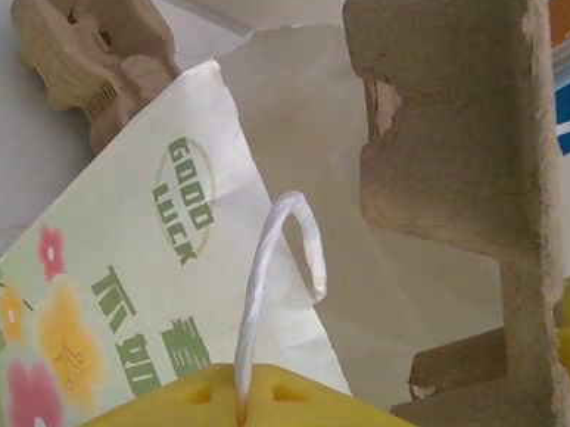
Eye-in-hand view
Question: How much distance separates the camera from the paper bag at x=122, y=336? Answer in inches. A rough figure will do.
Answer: 8

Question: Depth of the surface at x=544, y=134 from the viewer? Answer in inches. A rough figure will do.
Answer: 4

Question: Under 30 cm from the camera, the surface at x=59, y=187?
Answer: no

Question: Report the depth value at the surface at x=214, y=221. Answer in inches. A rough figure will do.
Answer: 7

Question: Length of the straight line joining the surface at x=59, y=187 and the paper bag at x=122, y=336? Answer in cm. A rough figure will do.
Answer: 24

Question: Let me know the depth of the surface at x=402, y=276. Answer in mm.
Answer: 255

